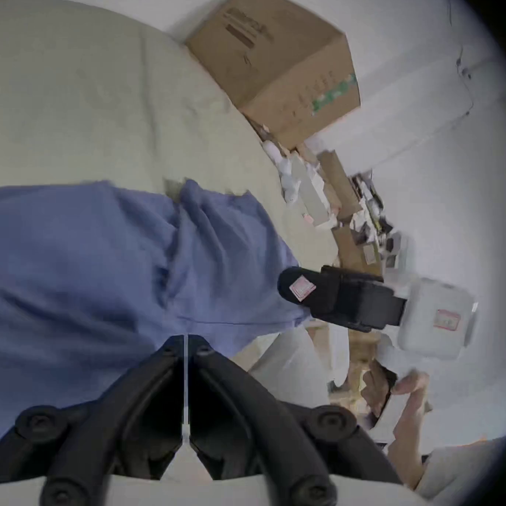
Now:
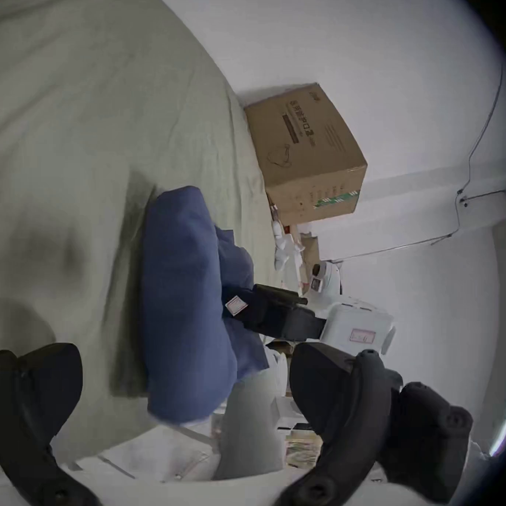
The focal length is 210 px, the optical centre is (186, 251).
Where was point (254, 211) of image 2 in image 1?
[210, 134]
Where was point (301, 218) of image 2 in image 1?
[303, 132]
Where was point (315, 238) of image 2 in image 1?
[333, 153]
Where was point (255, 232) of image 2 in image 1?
[216, 160]
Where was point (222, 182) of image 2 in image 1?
[100, 113]
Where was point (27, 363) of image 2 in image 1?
on the gripper
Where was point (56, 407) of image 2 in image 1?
on the gripper
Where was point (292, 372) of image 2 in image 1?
on the gripper
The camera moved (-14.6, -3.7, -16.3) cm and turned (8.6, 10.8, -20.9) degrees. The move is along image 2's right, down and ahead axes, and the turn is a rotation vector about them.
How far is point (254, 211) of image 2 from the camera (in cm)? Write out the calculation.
Match in image 1: (210, 134)
Lens distortion: too large to triangulate
Depth by eye: about 55.3 cm
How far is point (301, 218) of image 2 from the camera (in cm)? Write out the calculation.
Match in image 1: (303, 132)
Lens distortion: too large to triangulate
Depth by eye: about 112.9 cm
